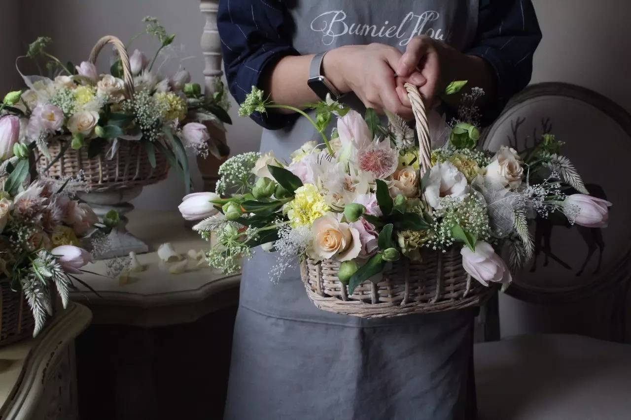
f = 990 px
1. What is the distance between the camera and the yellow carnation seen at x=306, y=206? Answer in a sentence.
The depth is 1.23 m.
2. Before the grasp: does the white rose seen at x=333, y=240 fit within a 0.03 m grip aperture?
No
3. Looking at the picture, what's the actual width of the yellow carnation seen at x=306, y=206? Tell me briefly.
Roughly 0.05 m.
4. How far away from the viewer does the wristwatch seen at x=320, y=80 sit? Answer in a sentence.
The wristwatch seen at x=320, y=80 sits about 1.35 m away.
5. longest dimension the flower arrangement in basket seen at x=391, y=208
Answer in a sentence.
I'd say 0.53 m.
